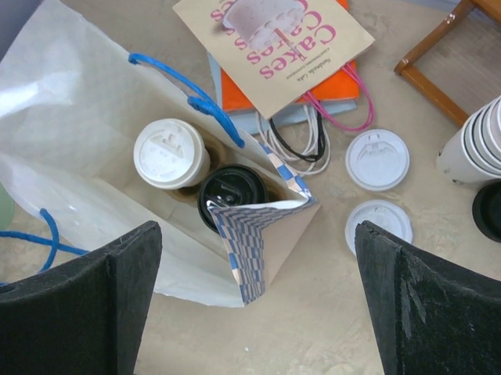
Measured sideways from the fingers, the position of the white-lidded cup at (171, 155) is 10.8 centimeters left.
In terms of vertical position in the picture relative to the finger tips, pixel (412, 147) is further up.
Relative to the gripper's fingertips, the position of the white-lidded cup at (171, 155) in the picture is higher.
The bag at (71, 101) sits 29.0 centimeters from the gripper's fingertips.
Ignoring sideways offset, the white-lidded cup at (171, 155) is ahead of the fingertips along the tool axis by 21.1 centimeters.
